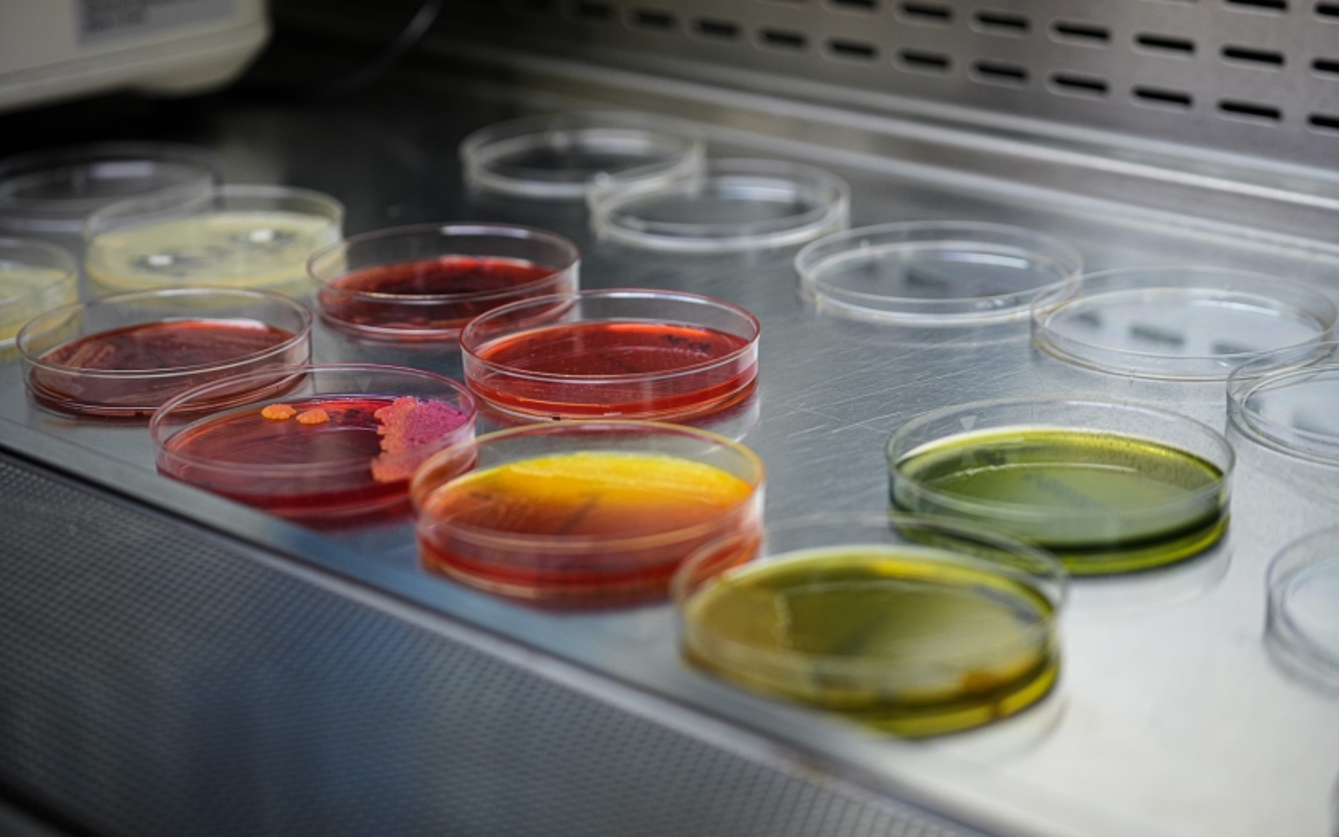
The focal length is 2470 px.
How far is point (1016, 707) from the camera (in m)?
0.542
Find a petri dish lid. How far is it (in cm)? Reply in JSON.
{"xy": [934, 272], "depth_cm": 82.1}
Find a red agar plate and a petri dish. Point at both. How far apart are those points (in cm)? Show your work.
Red agar plate: at (314, 438), depth ≈ 68.5 cm
Petri dish: at (876, 620), depth ≈ 57.0 cm
Difference in the image plane ≈ 15.2 cm
Depth difference = 68.5 - 57.0 = 11.5 cm
Distance = √(difference in the image plane² + depth difference²) = √(15.2² + 11.5²) = 19.1 cm
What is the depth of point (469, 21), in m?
1.098
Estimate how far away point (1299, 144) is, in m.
0.813
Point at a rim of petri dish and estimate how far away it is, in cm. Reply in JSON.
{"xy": [868, 670], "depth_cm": 53.4}
